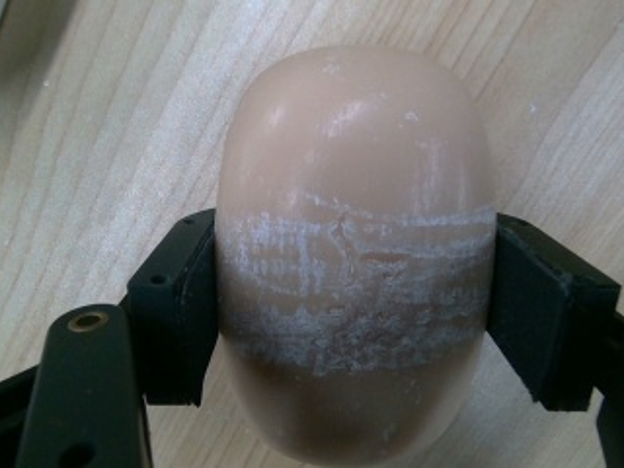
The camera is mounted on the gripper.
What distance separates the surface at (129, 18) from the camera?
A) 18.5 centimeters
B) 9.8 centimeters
B)
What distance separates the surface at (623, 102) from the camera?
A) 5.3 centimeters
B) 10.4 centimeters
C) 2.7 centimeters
B)
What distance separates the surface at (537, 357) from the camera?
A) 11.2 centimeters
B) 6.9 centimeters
B)
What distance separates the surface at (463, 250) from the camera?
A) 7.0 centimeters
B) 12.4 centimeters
A)
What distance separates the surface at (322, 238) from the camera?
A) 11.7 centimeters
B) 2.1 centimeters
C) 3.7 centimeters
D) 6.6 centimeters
D)
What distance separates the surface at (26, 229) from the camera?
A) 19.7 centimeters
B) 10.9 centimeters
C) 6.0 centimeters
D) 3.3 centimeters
B)
